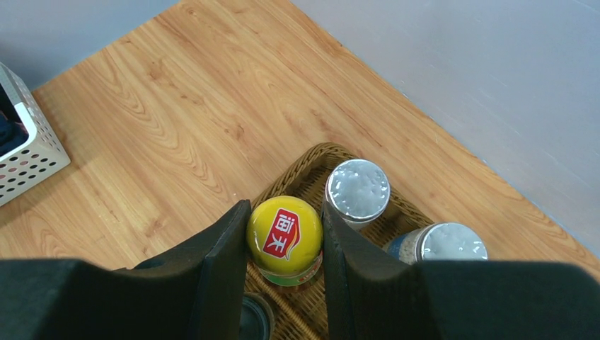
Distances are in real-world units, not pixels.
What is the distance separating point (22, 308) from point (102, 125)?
52.8cm

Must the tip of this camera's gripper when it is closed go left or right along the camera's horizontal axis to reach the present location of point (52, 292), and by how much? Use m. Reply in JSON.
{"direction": "left", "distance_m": 0.022}

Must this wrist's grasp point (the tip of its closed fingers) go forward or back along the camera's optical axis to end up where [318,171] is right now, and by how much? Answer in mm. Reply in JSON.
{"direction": "forward", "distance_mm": 284}

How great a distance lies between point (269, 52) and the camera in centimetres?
52.4

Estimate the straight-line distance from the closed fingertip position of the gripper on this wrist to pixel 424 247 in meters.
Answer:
0.167

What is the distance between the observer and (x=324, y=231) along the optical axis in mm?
119

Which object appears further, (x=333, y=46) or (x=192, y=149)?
(x=333, y=46)

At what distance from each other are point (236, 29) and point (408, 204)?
0.417m

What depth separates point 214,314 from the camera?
81 millimetres

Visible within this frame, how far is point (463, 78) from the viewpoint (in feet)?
1.275

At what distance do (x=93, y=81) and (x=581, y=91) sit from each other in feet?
2.146

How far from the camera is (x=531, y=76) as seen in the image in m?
0.324

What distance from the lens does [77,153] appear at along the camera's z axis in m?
0.457

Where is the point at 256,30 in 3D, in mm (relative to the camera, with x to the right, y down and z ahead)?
(-73, -246, 541)

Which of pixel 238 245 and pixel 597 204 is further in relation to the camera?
pixel 597 204

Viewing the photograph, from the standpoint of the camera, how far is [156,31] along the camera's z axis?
53.9 cm

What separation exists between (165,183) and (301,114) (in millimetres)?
231

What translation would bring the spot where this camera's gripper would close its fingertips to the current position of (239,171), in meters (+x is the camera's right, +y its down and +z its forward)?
(-0.079, -0.015, 0.301)

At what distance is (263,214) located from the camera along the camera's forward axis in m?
0.126

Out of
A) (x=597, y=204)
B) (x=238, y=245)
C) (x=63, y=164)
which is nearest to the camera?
(x=238, y=245)

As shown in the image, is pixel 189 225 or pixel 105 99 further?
pixel 105 99

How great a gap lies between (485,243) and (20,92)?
0.668 metres

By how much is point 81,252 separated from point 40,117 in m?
0.215

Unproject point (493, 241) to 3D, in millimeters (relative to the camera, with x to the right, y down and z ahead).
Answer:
(272, 101, 417)

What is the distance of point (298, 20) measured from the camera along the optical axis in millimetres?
550

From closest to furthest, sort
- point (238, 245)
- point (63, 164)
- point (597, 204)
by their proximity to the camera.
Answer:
point (238, 245) → point (597, 204) → point (63, 164)

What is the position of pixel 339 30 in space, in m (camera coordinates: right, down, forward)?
(0.072, -0.232, 0.512)
